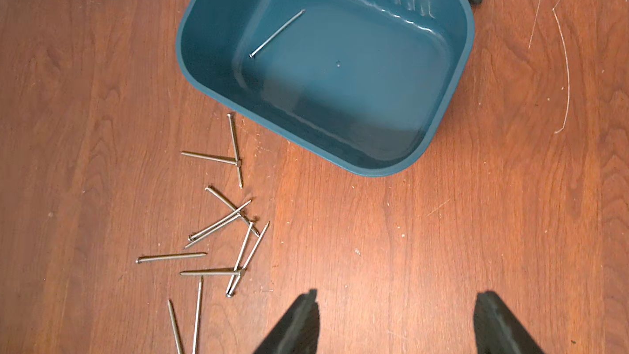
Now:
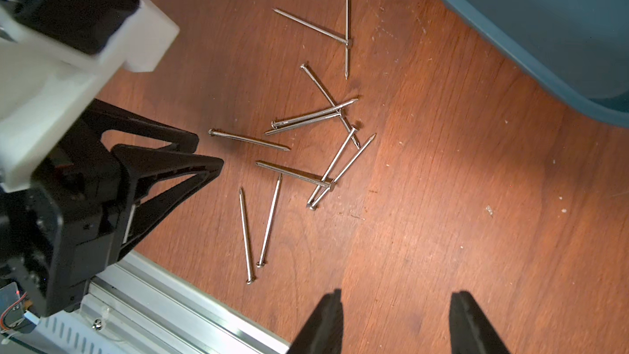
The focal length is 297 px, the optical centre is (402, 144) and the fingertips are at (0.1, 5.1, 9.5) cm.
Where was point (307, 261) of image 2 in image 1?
[234, 344]
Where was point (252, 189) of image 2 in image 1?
[179, 297]
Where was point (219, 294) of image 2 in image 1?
out of view
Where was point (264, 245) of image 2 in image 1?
[194, 343]
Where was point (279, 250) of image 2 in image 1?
[209, 343]
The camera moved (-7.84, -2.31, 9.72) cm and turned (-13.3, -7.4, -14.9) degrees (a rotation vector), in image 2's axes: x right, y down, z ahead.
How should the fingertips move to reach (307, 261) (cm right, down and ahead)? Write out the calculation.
In image 1: (234, 344)
Lens distortion: small, but non-square pixels can throw off triangulation
Depth ≈ 23.5 cm
Right of the camera ≈ -7.5 cm
Down from the camera ≈ 8.7 cm
Offset = (right, down, depth) - fingertips = (-7.5, 8.7, 23.5) - (0.1, 5.1, 9.5) = (-7.6, 3.6, 14.0) cm
Between the fingers? no
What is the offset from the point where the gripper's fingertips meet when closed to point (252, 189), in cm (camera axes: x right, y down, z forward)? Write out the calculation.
In image 1: (179, 297)
Lens distortion: small, but non-square pixels can throw off triangulation
Depth ≈ 24.3 cm
Right of the camera ≈ -12.2 cm
Down from the camera ≈ 3.4 cm
Offset = (right, down, depth) - fingertips = (-12.2, 3.4, 24.3) - (0.1, 5.1, 9.5) = (-12.3, -1.7, 14.8) cm
Between the fingers? no
